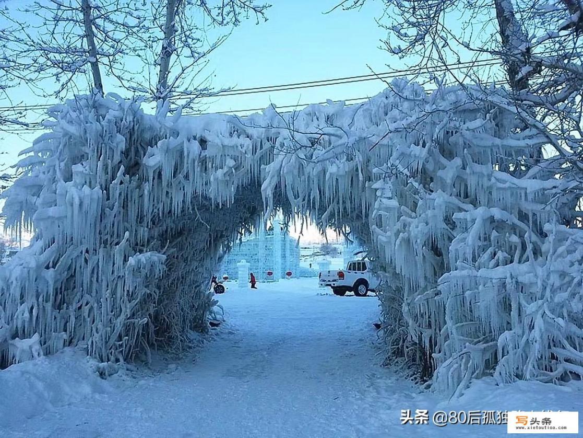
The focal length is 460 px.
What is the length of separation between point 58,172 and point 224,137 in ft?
7.31

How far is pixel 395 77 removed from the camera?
18.8ft

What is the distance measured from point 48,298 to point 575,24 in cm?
690

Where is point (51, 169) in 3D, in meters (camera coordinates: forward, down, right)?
(6.18, -0.67, -3.24)

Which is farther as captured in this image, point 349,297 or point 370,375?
point 349,297

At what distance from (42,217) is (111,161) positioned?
112cm

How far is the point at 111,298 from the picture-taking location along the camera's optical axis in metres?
6.21

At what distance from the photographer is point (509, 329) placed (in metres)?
4.83

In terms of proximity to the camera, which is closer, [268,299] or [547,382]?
[547,382]

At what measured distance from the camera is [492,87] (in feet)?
18.0

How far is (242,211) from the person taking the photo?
26.3 feet

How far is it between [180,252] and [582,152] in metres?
5.59

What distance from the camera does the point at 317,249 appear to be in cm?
4441

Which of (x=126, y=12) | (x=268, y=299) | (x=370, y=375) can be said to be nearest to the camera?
(x=370, y=375)

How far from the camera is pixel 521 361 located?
453 centimetres

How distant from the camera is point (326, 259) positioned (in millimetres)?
30672

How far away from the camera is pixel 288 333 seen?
34.0 feet

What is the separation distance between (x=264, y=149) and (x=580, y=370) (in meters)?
4.28

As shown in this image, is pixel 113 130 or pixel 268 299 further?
pixel 268 299

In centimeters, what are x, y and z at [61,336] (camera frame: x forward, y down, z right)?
(604, 154, -303)

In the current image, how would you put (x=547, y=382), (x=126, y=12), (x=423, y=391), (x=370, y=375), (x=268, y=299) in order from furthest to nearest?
1. (x=268, y=299)
2. (x=126, y=12)
3. (x=370, y=375)
4. (x=423, y=391)
5. (x=547, y=382)

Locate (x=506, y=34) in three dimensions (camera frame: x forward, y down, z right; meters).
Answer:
(5.66, -2.28, 2.65)

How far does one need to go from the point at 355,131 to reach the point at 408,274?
189 centimetres
